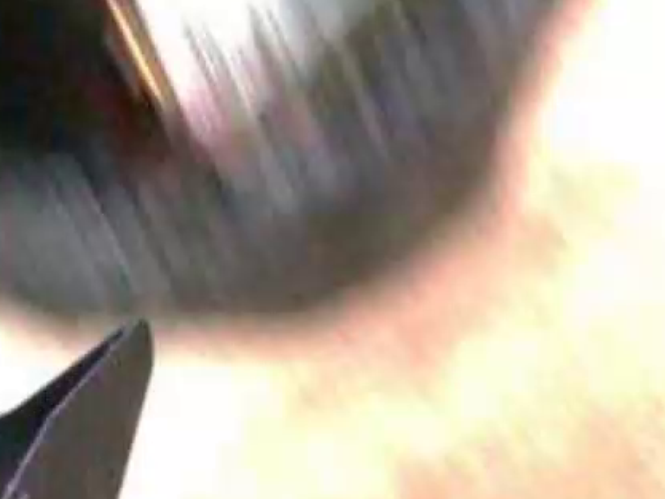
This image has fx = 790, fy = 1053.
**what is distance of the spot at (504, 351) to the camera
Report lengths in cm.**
Approximately 41.0 centimetres.

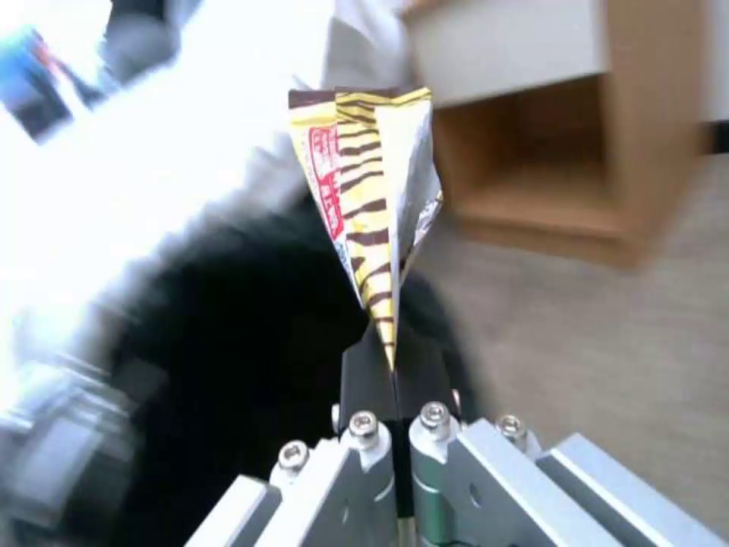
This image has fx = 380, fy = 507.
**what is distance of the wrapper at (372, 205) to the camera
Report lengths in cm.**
Approximately 10.5 centimetres.

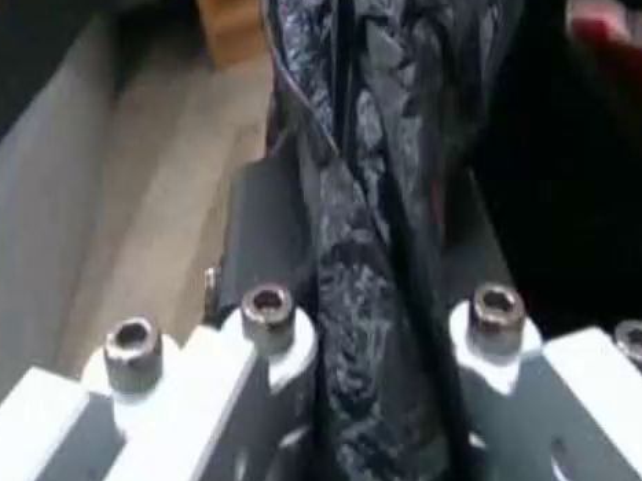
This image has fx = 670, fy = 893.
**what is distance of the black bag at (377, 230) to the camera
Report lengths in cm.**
Approximately 10.1 centimetres.

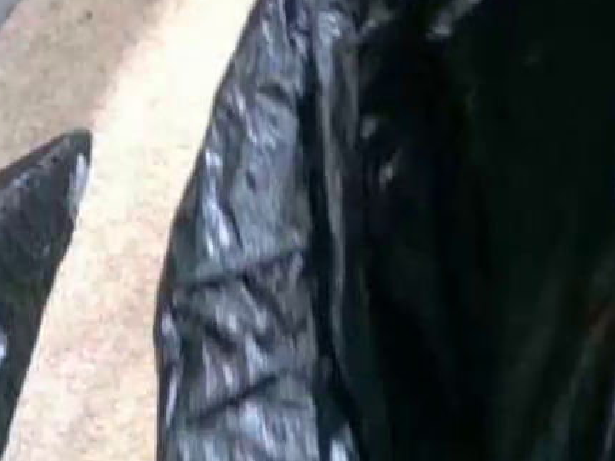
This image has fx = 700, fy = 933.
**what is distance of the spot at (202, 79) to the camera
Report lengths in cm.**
Approximately 45.5 centimetres.

